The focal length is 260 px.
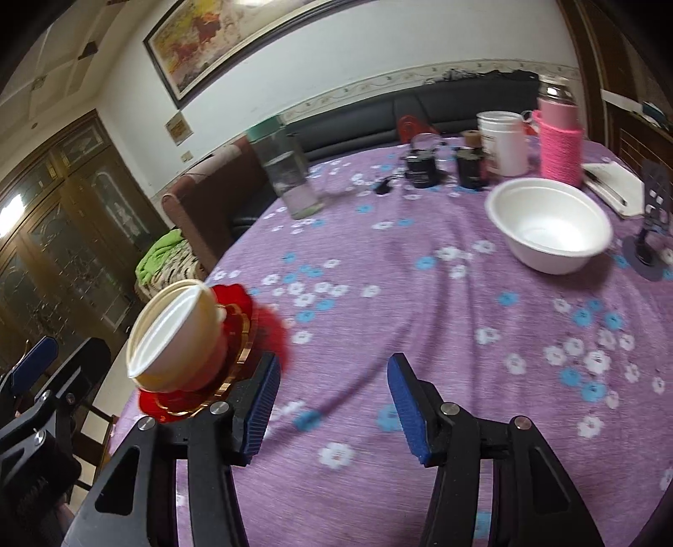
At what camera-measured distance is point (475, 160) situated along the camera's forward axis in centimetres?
31.6

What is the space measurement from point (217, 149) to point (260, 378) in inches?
98.01

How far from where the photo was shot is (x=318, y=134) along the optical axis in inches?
55.25

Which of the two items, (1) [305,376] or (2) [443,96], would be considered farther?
(2) [443,96]

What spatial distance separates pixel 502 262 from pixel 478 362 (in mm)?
124

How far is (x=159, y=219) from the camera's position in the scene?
2754 mm

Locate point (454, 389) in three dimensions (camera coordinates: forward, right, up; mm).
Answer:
(175, 95, -77)

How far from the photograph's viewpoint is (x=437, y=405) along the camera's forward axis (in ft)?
0.26

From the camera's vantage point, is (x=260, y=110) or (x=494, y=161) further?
(x=260, y=110)

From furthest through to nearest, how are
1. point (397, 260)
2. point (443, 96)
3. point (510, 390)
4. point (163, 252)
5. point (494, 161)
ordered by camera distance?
point (163, 252) → point (443, 96) → point (494, 161) → point (397, 260) → point (510, 390)

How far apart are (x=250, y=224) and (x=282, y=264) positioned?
1091 mm

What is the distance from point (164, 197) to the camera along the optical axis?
43.40 inches

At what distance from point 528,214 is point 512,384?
217 mm

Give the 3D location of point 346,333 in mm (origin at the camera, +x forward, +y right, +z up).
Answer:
(259, 15, -43)

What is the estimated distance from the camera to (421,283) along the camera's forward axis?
0.864 ft

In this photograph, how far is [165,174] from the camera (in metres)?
2.32

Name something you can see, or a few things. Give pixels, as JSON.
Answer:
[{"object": "phone stand", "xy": [652, 219]}]

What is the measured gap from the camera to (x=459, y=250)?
273 mm
